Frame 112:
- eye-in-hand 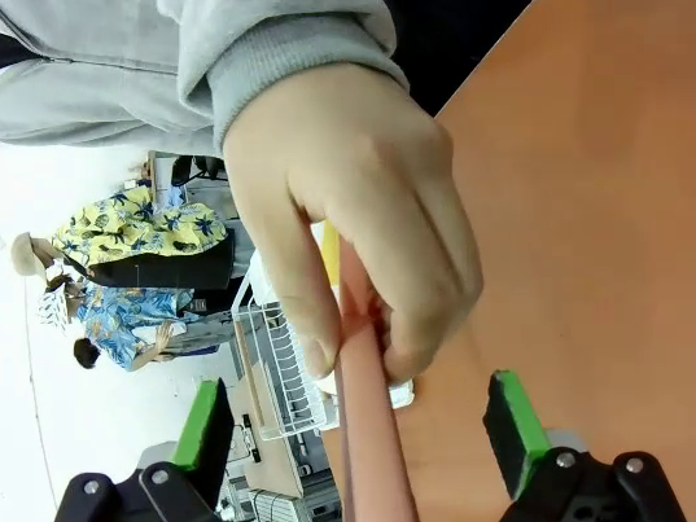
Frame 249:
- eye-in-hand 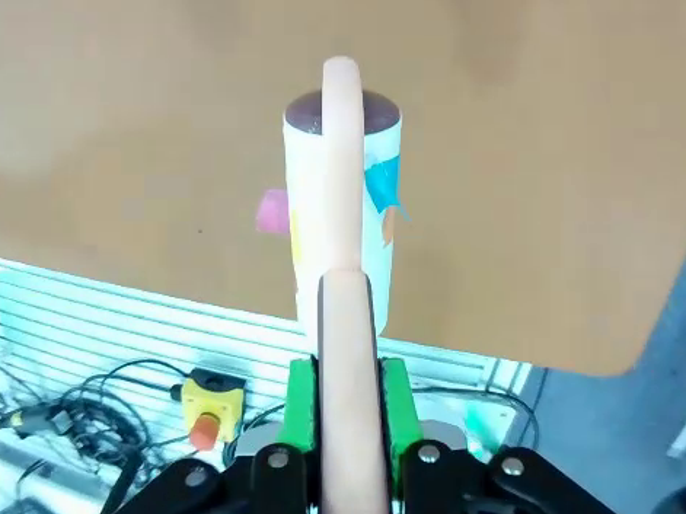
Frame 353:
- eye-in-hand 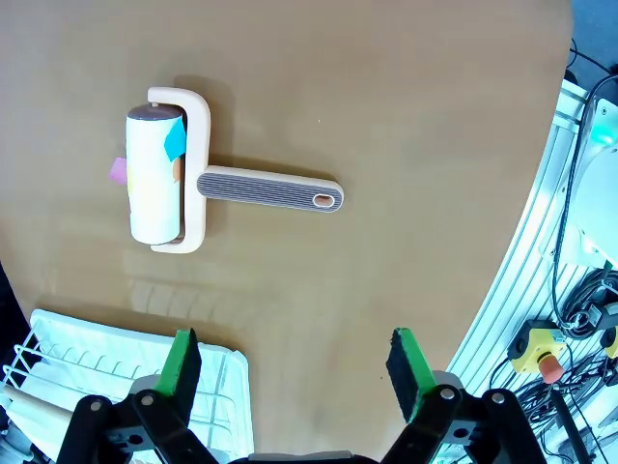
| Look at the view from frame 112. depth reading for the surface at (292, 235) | 8 inches |
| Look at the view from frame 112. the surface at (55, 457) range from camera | 172 inches |
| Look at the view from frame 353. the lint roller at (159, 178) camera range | 9 inches |
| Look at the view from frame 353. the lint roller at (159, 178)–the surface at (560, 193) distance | 16 inches |
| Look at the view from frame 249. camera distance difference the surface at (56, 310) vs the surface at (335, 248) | 19 inches |
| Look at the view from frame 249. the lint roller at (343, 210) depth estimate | 6 inches |
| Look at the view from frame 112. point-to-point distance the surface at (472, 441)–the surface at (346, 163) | 19 inches |
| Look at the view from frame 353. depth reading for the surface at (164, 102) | 8 inches |
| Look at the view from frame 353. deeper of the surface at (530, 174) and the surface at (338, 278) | The surface at (338, 278) |
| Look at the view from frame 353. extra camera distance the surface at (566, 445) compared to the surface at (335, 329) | 8 inches |
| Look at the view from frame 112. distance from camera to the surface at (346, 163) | 7 inches |
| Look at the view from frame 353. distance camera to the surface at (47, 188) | 11 inches |
